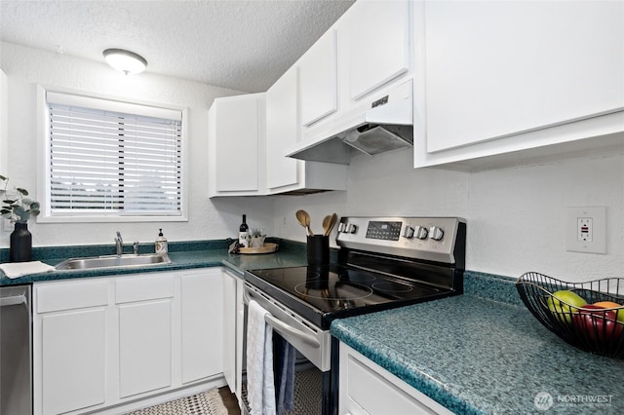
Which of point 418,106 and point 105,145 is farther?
point 105,145

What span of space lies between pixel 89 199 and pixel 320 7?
6.78 ft

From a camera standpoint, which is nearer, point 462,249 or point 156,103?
point 462,249

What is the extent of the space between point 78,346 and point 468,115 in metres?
2.15

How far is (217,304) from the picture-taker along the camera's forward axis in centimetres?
205

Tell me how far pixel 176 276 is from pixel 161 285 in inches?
4.0

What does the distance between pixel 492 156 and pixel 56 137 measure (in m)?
2.70

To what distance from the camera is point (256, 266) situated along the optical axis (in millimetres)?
1855

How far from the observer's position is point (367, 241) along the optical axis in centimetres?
162

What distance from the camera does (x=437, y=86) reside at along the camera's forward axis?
940 millimetres

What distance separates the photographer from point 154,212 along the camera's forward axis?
2480 millimetres

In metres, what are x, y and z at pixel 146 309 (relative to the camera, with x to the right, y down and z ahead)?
(-0.99, 0.61, 1.84)

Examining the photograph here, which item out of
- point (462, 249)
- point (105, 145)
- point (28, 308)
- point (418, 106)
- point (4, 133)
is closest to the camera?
point (418, 106)

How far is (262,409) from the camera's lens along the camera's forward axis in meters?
1.29

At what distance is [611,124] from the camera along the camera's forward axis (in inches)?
23.7

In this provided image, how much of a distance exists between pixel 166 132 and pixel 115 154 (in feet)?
1.35

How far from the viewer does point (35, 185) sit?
2070 mm

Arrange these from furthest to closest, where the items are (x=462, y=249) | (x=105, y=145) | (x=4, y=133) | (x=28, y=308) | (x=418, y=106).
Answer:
(x=105, y=145) > (x=4, y=133) > (x=28, y=308) > (x=462, y=249) > (x=418, y=106)

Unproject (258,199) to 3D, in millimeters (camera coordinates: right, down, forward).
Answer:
(-498, -78, 2887)

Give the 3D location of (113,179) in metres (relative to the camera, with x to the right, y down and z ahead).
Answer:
(-1.52, -0.21, 2.36)

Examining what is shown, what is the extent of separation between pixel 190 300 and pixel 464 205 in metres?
1.68

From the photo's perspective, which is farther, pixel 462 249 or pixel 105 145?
pixel 105 145

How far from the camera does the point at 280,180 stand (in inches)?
79.7
